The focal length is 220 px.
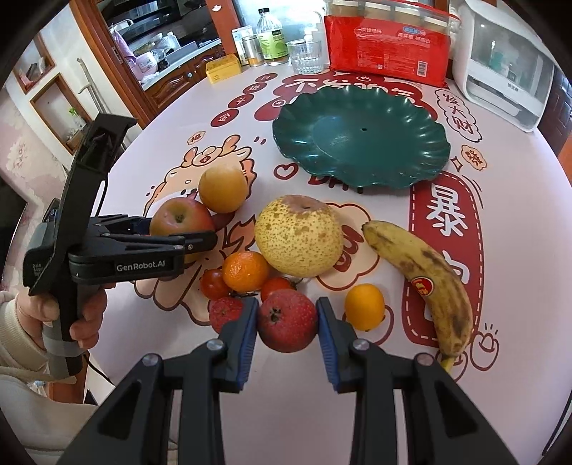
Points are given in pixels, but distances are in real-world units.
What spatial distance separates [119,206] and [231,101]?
314mm

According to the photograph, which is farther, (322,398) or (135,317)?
(135,317)

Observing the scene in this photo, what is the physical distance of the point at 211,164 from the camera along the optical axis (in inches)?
11.38

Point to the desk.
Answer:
(518, 221)

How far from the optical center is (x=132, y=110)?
33.38 inches

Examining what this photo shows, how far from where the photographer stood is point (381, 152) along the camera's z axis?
232 millimetres

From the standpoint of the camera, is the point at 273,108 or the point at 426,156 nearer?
the point at 426,156

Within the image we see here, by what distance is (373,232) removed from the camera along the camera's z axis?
17.2cm

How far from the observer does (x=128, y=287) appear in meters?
0.225

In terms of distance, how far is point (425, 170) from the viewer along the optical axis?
19.4 centimetres

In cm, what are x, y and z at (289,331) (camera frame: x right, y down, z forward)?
(0.1, 4.1, 10.0)

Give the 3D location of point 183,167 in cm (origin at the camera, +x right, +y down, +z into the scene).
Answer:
(-16.3, -12.4, 30.3)

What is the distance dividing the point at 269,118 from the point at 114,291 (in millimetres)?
356

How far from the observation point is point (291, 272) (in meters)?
0.163

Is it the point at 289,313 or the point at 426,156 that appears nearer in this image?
the point at 289,313

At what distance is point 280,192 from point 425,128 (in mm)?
227

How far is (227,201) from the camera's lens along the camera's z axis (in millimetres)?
211

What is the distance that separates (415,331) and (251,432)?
166 mm
